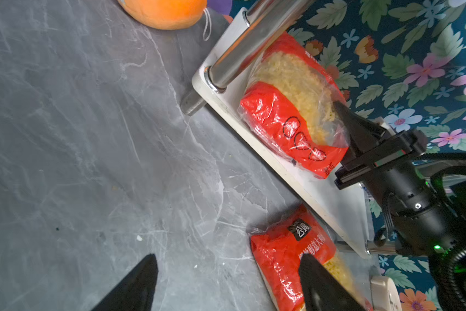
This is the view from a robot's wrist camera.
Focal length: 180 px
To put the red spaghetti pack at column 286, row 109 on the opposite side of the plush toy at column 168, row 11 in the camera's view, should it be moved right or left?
Left
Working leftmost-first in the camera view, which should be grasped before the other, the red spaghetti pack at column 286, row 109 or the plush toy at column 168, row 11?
The plush toy
